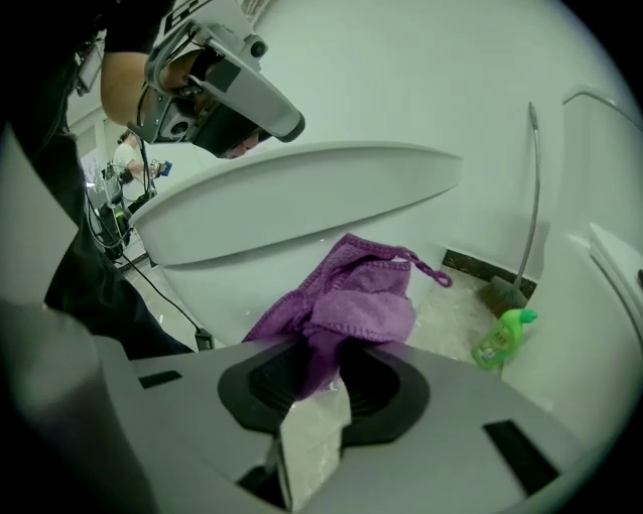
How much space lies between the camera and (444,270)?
647 mm

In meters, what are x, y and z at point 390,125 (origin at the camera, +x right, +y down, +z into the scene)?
(0.352, -0.674, 0.596)

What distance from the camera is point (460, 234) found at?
0.572 metres

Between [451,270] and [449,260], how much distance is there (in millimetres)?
52

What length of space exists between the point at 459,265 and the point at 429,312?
0.355m

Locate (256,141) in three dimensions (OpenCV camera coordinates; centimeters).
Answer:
(-6.0, -10.6, 11.5)

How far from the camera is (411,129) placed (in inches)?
21.09

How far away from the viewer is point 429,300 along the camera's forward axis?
527 mm

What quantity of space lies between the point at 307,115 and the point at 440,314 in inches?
59.02

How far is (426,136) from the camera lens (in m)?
0.503

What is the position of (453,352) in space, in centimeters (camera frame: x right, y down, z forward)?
(42.1, 30.7, 35.0)

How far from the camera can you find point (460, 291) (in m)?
0.526

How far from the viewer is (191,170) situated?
2.809 ft

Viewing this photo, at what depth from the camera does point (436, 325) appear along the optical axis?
0.441 metres

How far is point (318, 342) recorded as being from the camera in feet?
0.316
